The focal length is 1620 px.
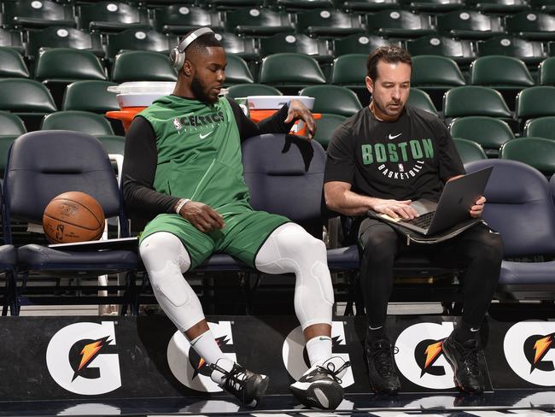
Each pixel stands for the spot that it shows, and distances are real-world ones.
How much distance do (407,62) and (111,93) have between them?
5039 millimetres

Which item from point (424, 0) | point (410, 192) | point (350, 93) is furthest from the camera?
point (424, 0)

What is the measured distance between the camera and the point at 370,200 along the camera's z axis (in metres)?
6.61

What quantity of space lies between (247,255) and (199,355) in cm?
51

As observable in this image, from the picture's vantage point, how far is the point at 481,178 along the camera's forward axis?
20.4 ft

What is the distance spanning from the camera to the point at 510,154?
10.2m

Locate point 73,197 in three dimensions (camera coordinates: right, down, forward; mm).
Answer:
(-870, -46, 6912)

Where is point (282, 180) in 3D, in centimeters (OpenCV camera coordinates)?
(2, -13, 761)

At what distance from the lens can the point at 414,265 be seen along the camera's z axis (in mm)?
6559

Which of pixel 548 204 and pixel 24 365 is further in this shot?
pixel 548 204

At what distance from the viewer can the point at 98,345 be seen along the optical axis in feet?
19.8

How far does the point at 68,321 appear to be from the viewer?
6054 millimetres

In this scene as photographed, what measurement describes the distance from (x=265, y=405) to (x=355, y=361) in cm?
68

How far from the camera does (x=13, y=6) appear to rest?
47.1ft

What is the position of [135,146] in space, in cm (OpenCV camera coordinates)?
(-58, -25, 662)

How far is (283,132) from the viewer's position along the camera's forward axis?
25.0 ft

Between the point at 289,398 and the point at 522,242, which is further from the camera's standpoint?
the point at 522,242

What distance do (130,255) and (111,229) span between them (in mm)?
2493

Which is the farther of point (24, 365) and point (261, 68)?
point (261, 68)

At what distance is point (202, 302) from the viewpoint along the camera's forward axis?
7.17 metres

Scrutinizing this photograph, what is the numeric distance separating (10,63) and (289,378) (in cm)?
669

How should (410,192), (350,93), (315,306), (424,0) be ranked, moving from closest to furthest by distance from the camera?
(315,306) → (410,192) → (350,93) → (424,0)

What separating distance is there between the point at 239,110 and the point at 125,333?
151 centimetres
